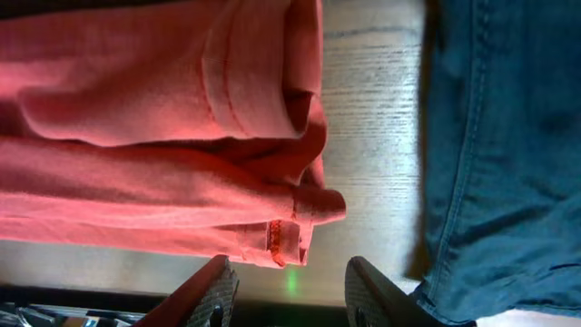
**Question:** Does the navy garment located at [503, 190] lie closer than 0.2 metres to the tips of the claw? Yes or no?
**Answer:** yes

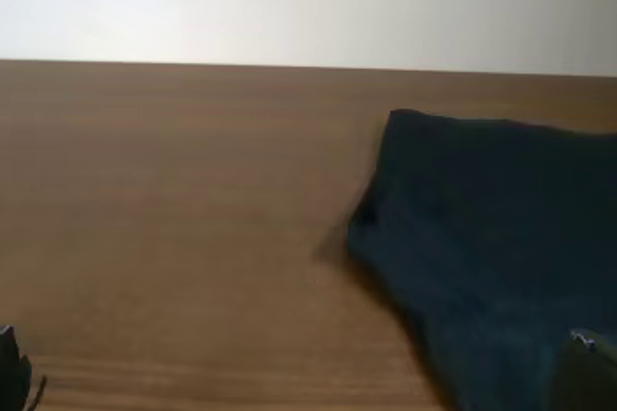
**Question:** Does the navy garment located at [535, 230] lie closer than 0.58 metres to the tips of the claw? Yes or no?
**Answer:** yes

